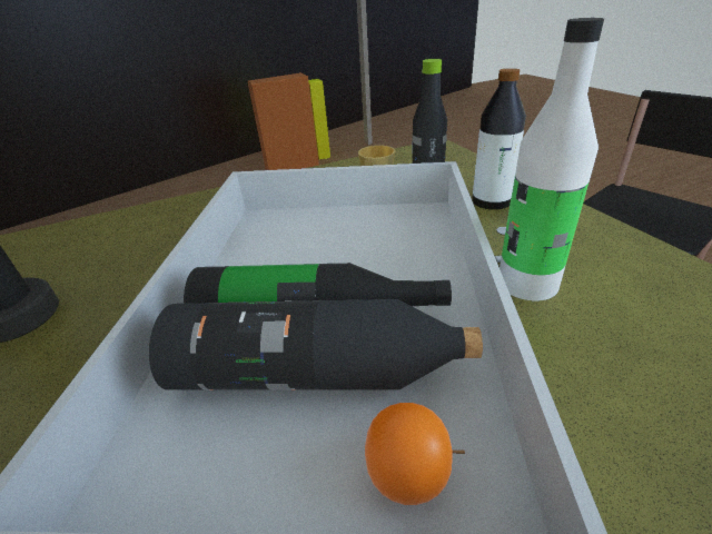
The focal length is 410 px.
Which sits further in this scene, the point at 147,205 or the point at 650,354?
the point at 147,205

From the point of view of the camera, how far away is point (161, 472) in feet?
1.171

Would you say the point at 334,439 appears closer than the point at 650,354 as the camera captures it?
Yes

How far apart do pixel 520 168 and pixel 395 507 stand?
0.357 meters

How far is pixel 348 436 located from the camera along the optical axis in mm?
373

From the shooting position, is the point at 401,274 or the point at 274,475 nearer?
the point at 274,475

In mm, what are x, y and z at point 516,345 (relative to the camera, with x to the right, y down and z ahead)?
(142, 69, 358)

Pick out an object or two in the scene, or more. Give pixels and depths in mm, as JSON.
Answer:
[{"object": "bottle", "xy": [553, 172], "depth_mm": 417}]

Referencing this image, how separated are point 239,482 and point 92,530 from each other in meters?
0.115

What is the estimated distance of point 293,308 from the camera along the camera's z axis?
15.37 inches

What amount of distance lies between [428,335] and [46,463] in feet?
1.068

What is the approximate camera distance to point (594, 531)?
0.770 ft

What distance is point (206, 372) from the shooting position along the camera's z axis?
0.377 metres

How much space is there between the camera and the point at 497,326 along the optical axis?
420mm

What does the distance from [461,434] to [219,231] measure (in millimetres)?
471

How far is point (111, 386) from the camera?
1.281 feet

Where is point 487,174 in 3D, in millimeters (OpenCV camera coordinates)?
(221, -156, 681)

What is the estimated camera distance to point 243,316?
15.20 inches
